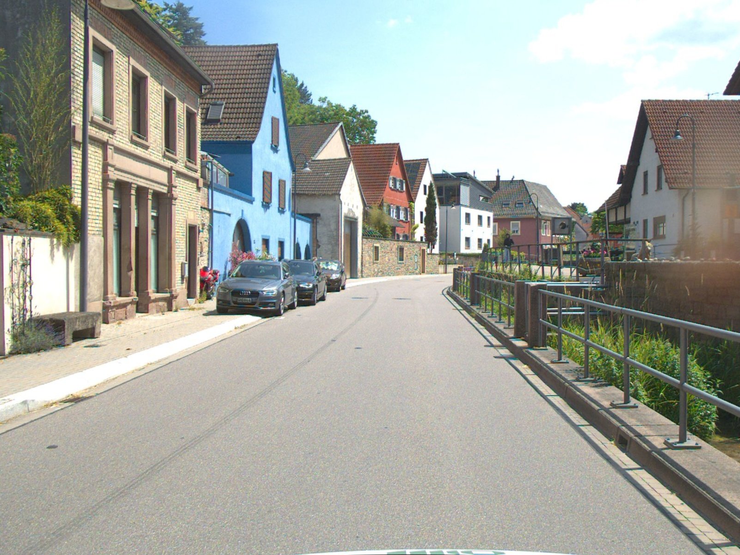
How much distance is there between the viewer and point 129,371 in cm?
1074

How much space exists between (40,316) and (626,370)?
9.83 m

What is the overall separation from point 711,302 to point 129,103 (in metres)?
13.8

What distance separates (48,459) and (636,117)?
1655 inches

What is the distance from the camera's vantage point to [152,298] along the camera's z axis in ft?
65.7

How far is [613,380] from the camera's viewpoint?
30.4 feet

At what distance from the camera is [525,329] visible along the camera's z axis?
48.9ft

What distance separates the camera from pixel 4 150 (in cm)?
1322

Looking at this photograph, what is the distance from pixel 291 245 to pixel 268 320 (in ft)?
76.7

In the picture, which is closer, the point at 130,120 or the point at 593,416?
the point at 593,416

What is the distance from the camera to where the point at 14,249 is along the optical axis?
12527mm

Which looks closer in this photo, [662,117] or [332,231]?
[662,117]

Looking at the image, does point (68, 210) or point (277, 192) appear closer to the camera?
point (68, 210)

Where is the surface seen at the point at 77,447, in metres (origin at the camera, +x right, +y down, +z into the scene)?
(-2.52, 1.40, 6.60)

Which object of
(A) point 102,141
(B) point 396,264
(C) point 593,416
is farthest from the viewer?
(B) point 396,264

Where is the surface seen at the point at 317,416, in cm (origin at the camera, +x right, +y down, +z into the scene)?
(-55, 141, 793)

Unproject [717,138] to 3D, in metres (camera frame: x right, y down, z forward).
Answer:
(18.63, -7.12, 39.22)

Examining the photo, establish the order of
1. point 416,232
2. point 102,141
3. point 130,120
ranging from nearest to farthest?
point 102,141, point 130,120, point 416,232

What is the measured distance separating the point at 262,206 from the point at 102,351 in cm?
2355

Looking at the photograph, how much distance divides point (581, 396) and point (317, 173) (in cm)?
4475

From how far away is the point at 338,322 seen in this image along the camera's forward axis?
19444mm

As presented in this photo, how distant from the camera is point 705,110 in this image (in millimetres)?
41024

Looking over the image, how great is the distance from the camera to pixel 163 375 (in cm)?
1052
